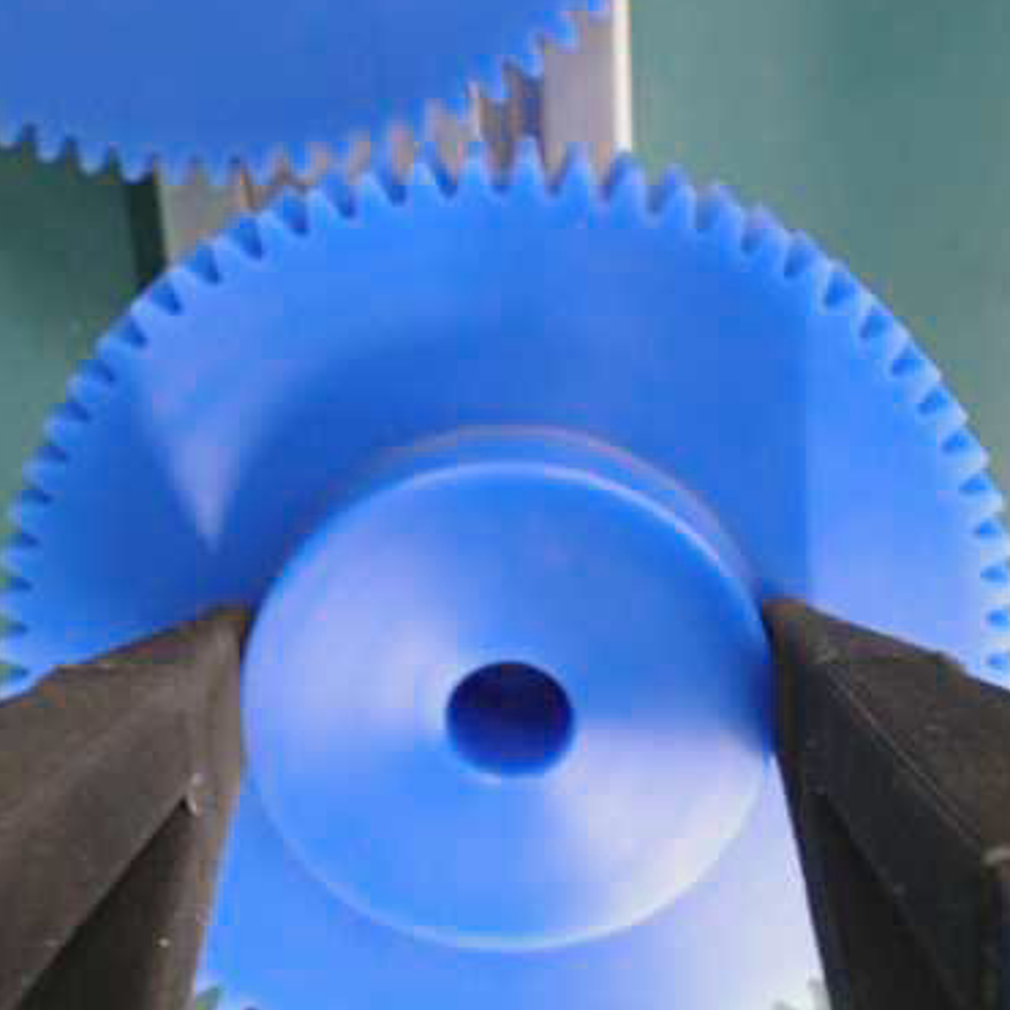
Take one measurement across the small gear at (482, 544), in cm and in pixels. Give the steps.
Actual size ≈ 9.2 cm
Edges: (264, 216), (785, 1001)
Apparent size = sqrt((785 - 264)^2 + (1001 - 216)^2) = 942 px
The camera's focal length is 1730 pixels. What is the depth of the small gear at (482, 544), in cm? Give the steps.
Distance = focal length * actual size / apparent size = 1730 * 9.2 / 942 = 16.9 cm
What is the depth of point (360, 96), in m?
0.19
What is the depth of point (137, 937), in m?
0.13
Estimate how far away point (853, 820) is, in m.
0.12
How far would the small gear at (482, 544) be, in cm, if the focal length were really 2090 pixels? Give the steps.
Distance = focal length * actual size / apparent size = 2090 * 9.2 / 942 = 20.4 cm
